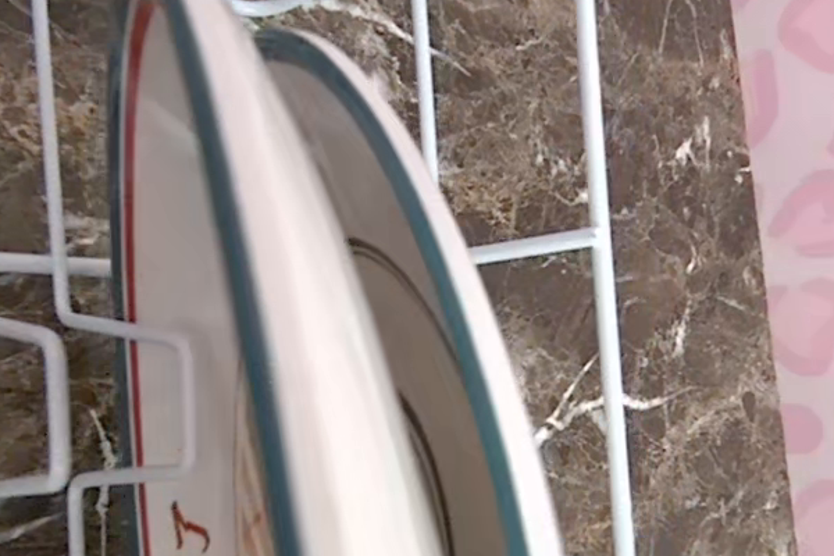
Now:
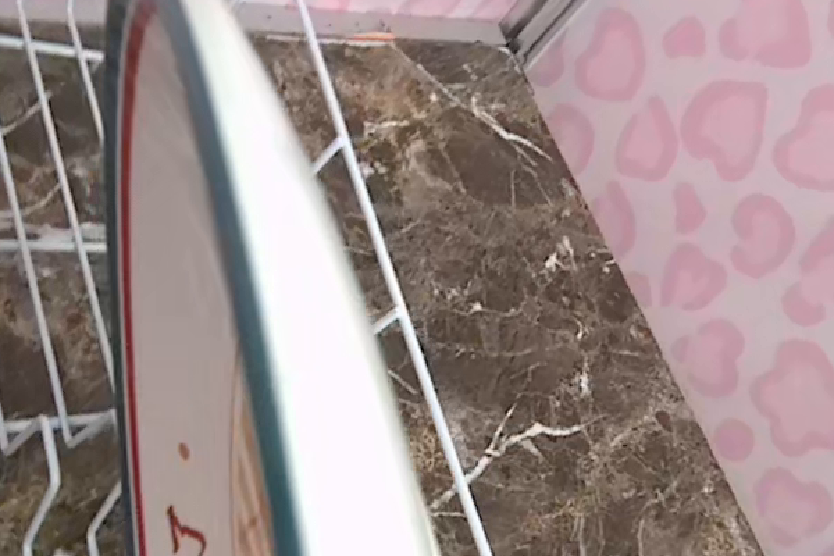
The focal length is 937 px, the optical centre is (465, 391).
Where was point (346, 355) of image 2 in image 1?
moved
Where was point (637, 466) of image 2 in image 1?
[708, 464]
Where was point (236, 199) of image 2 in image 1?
moved
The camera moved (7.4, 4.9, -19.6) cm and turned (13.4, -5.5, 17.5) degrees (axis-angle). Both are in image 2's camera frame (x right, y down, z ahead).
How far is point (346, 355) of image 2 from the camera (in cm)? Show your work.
Same point in image 1: it moved, so can't triangulate
Depth: about 7.1 cm
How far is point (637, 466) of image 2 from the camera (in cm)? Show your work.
Same point in image 1: (708, 464)
Lens distortion: small
Without the rotation = (708, 464) rotated by (-13.4, 5.5, -17.5) degrees = (863, 597)
Parallax in x = 863 - 637 = 226 px
Pixels from centre = 863 - 465 = 398 px
Depth = (focal length * move right - pixels from centre * move ahead) / parallax = (937 * 7.4 - 398 * (-19.6)) / 226 = (6933.8 - (-7800.8)) / 226 = 14734.6 / 226 = 65.2 cm
